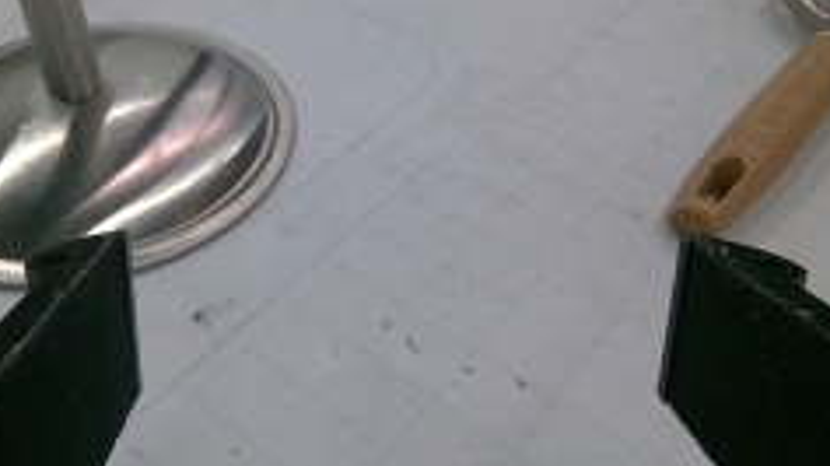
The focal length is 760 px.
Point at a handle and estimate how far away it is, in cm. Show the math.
Location: (754, 145)
Edges: (742, 114), (793, 157)
Span in the image = sqrt((793 - 742)^2 + (157 - 114)^2) = 67 px
True span: about 2.1 cm
Distance = focal length * true span / span in the image = 760 * 2.1 / 67 = 23.8 cm
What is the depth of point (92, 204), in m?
0.242
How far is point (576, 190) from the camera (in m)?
0.254
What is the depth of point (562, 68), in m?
0.307
